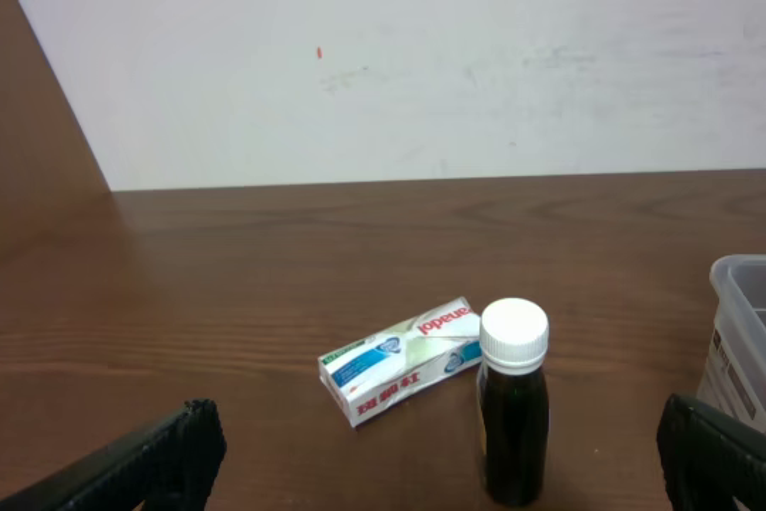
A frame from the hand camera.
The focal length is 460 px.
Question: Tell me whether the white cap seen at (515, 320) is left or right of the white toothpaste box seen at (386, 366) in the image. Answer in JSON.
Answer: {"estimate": "right"}

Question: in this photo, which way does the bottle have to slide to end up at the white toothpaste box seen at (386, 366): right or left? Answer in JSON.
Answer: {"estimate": "left"}

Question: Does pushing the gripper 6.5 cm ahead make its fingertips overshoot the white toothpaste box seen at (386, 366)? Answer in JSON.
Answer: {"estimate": false}

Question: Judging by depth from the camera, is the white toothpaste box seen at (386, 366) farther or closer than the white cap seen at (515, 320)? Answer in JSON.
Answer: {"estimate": "farther"}

